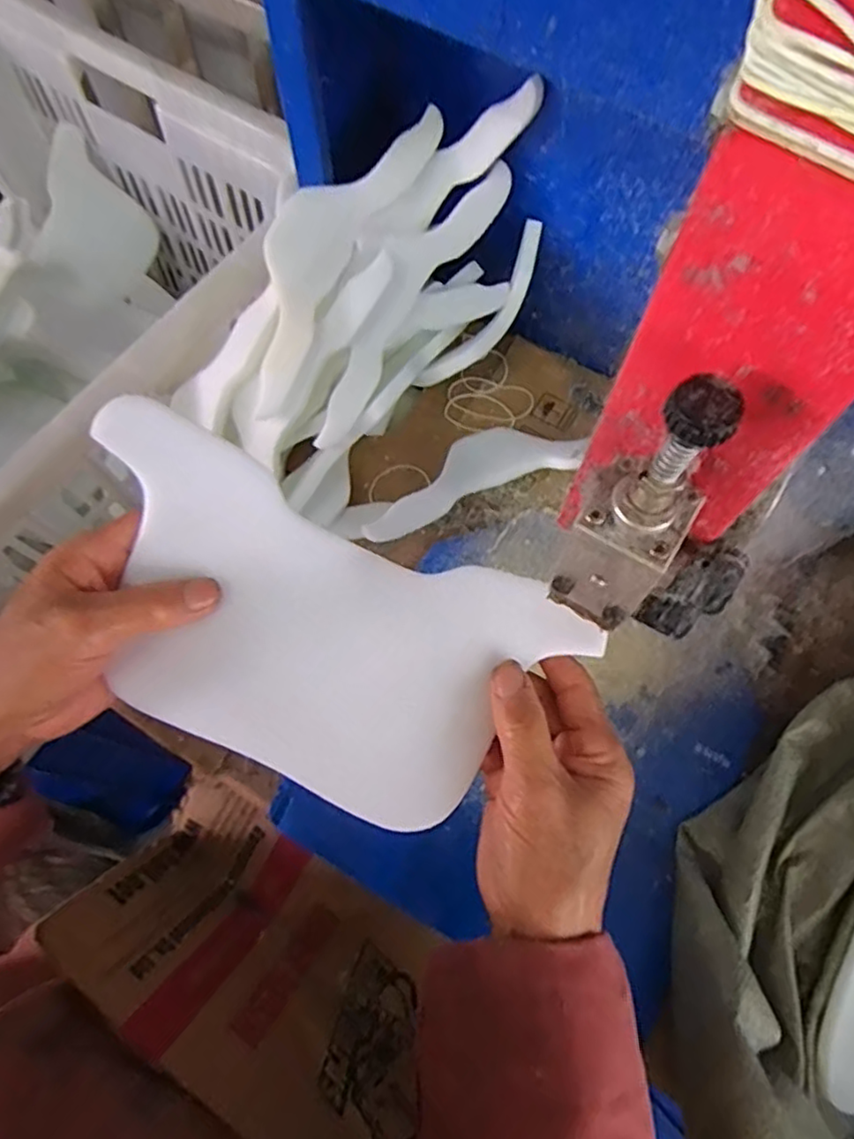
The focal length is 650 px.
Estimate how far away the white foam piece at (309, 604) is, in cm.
30.5
